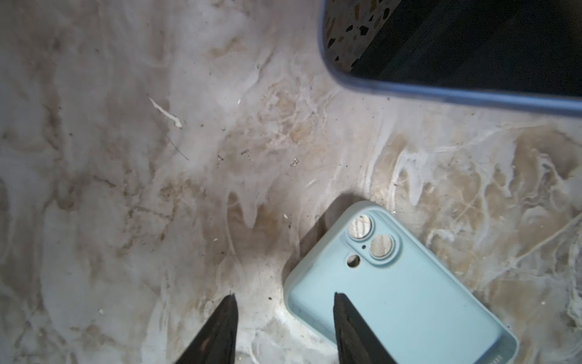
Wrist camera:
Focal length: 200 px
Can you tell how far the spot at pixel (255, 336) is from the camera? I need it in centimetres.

Around 12.6 cm

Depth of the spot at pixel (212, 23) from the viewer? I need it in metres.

Around 0.094 m

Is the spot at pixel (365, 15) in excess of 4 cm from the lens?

Yes

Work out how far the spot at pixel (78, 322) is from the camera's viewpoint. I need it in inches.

Around 4.6 in

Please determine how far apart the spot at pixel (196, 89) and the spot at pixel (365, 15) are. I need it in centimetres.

Around 8.8 cm

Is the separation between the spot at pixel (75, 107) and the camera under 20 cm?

Yes

